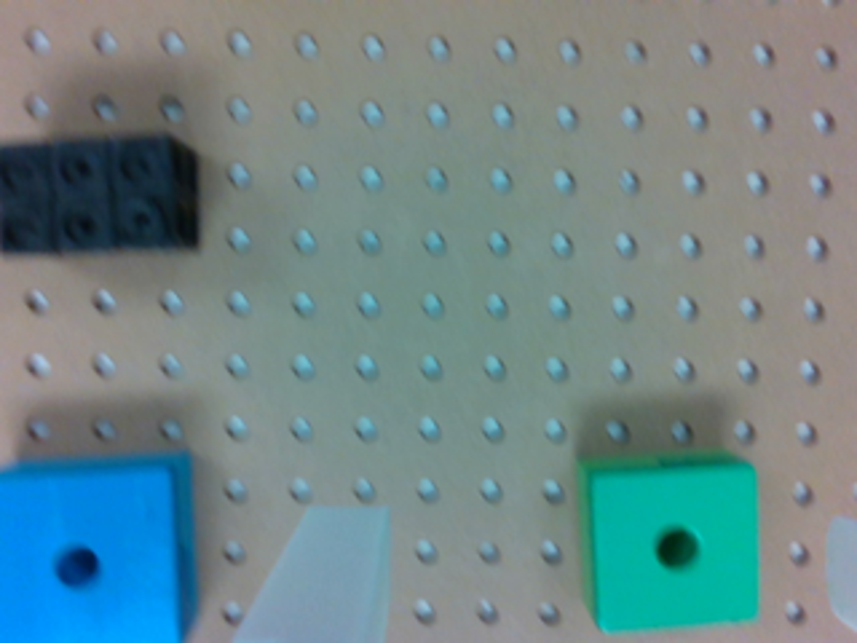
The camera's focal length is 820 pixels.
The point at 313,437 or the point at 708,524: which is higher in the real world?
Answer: The point at 708,524 is higher.
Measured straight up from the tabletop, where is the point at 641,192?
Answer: Its height is 0.000 m.
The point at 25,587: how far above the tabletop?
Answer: It's 0.032 m up.
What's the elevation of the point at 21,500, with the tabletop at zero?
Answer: It's 0.032 m up.
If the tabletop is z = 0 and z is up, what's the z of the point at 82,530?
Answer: Its height is 0.030 m.
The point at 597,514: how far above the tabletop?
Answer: It's 0.031 m up.
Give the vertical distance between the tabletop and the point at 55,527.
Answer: It's 0.031 m up.
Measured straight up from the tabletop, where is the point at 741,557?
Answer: It's 0.031 m up.
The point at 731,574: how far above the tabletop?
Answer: Its height is 0.031 m.
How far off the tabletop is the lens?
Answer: The camera is at 0.323 m.
